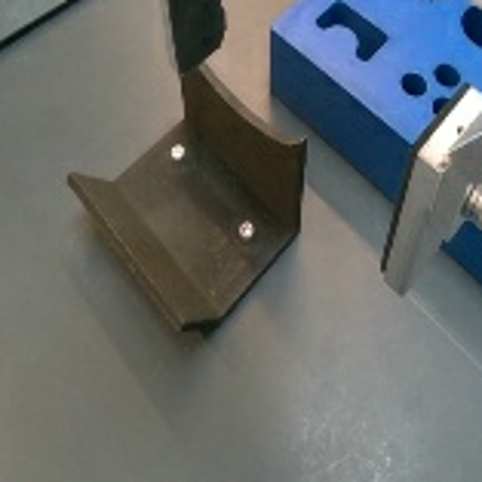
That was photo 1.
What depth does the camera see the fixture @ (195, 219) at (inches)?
13.5 in
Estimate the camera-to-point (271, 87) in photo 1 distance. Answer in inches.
15.8 in
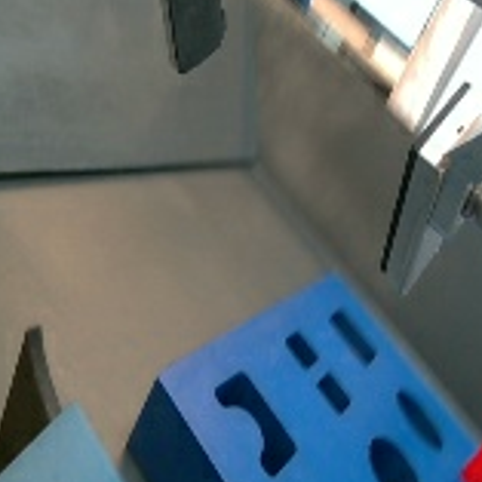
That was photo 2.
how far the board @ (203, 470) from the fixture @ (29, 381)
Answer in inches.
3.7 in
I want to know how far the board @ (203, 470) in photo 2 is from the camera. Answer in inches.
10.1 in
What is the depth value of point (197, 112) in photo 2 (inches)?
21.7 in
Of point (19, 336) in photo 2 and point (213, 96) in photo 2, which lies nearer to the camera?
point (19, 336) in photo 2
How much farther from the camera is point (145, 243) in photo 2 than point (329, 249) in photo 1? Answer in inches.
3.3 in
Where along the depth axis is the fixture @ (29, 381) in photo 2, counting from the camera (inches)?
8.5 in
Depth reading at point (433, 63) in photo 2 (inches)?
35.5 in
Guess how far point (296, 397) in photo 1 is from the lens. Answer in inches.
11.5 in
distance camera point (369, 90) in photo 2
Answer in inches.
22.3 in
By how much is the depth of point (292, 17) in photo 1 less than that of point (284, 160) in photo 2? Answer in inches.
9.9 in
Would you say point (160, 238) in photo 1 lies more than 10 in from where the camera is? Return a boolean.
true
